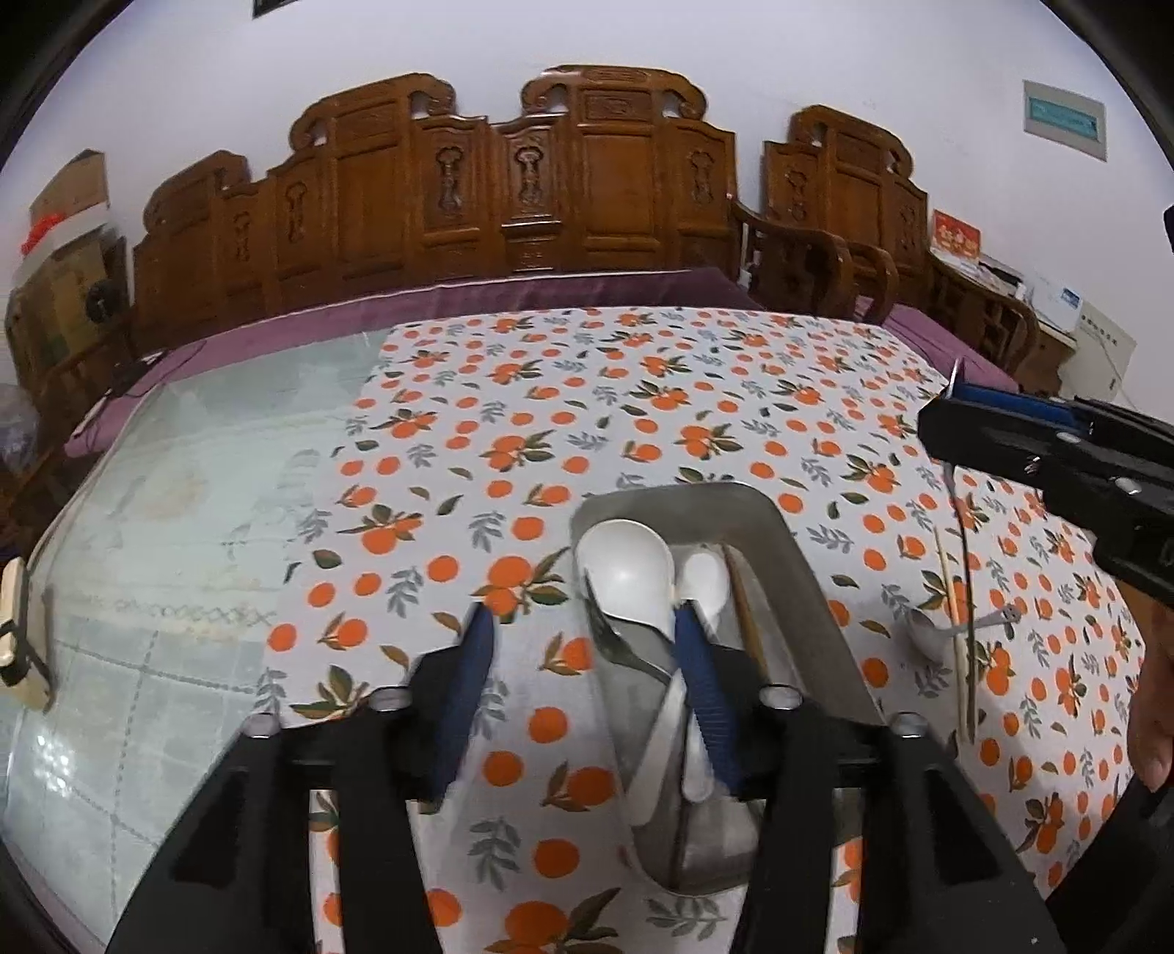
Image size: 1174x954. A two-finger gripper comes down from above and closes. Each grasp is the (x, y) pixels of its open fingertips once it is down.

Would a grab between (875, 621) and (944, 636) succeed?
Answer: No

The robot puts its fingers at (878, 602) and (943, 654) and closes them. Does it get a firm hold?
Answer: No

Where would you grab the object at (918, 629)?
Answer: [[908, 652], [918, 603]]

